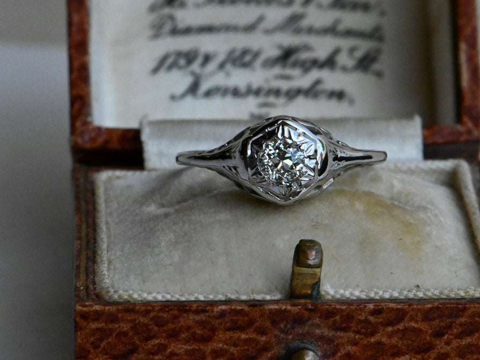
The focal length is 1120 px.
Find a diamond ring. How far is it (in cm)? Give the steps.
Location: (282, 159)
Endpoints: (176, 160), (386, 157)
Span in the image = √((386 - 176)² + (160 - 157)²) = 210 px
Real span ≈ 2.0 cm
Depth = focal length · real span / span in the image = 1120 · 2.0 / 210 = 10.7 cm
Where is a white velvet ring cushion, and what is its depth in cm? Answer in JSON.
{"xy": [263, 237], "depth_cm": 10.4}
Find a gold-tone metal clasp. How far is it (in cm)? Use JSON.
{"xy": [306, 270], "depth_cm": 9.7}
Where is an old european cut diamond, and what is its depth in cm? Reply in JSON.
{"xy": [288, 159], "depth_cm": 10.3}
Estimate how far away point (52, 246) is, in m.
0.127
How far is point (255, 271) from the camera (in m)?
0.102
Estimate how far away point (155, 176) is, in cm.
11.8
